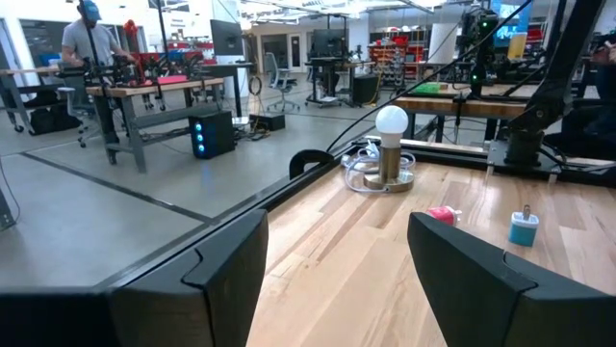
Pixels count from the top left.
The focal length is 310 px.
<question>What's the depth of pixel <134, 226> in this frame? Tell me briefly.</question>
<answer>The estimated depth of pixel <134, 226> from the camera is 197.9 centimeters.</answer>
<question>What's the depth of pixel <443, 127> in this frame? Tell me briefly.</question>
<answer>The estimated depth of pixel <443, 127> from the camera is 231.2 centimeters.</answer>
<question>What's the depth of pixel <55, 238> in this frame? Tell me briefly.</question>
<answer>The estimated depth of pixel <55, 238> from the camera is 187.0 centimeters.</answer>
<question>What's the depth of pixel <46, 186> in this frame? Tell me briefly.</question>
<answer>The estimated depth of pixel <46, 186> from the camera is 265.5 centimeters.</answer>
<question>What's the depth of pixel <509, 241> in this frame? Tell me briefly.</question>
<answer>The estimated depth of pixel <509, 241> from the camera is 42.2 centimeters.</answer>
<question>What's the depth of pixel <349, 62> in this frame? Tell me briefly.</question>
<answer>The estimated depth of pixel <349, 62> from the camera is 459.2 centimeters.</answer>
